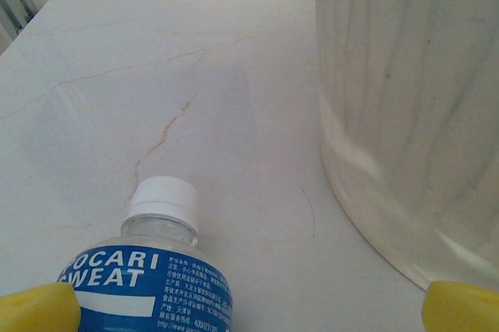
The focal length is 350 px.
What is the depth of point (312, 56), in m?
0.27
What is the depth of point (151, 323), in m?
0.10
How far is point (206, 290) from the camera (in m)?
0.11
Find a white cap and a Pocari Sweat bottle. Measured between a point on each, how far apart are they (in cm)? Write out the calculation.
White cap: at (168, 197), depth: about 14.2 cm
Pocari Sweat bottle: at (156, 303), depth: about 10.0 cm
Gap in the image plane: about 2.8 cm
Depth gap = 14.2 - 10.0 = 4.2 cm
Straight-line distance = sqrt(gap in the image plane^2 + depth gap^2) = sqrt(2.8^2 + 4.2^2) = 5.0 cm
